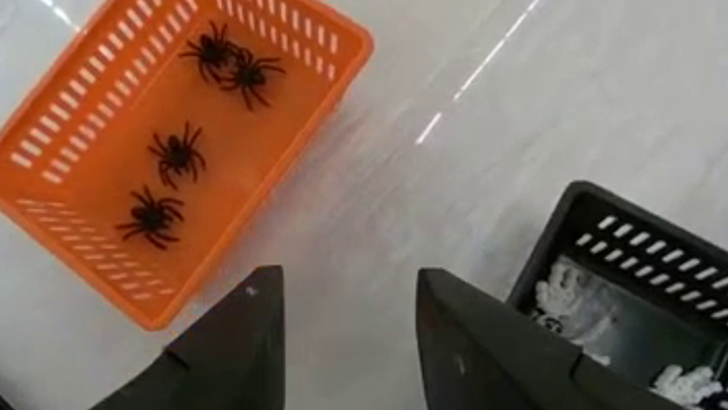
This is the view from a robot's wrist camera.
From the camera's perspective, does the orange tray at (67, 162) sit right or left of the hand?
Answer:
Left.
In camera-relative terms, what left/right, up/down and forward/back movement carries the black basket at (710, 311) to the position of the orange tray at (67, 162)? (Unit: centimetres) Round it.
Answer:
Left by 29 centimetres, up by 6 centimetres, forward by 5 centimetres.
